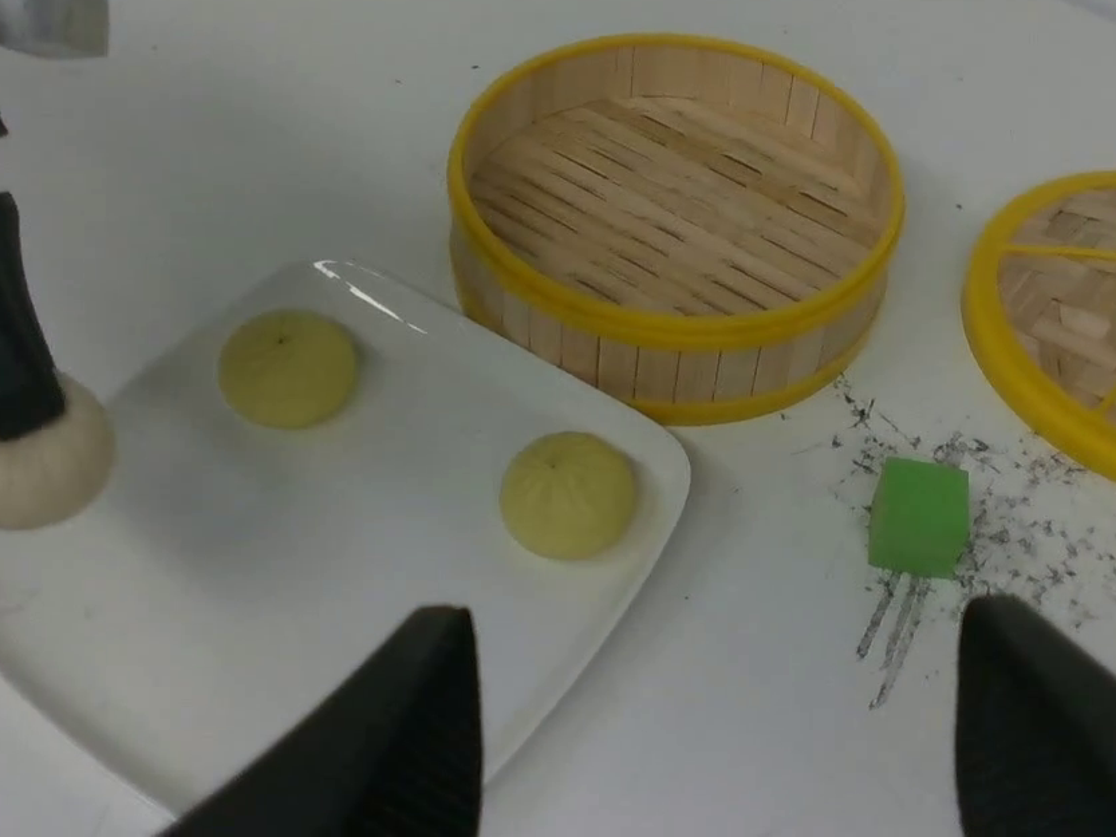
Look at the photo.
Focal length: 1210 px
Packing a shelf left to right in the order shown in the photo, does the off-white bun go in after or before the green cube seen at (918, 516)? before
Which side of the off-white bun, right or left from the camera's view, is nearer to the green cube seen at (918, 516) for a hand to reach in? right
